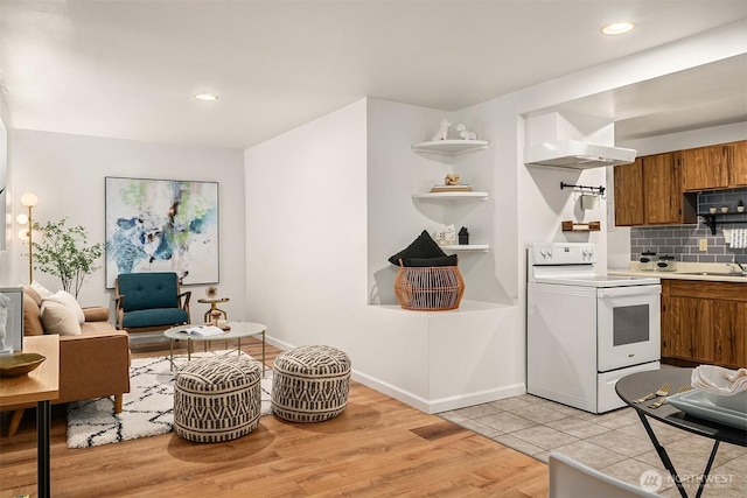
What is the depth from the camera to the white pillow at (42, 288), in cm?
420.7
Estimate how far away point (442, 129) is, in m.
4.434
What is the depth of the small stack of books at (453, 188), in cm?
437.7
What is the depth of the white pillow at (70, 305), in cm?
431.1
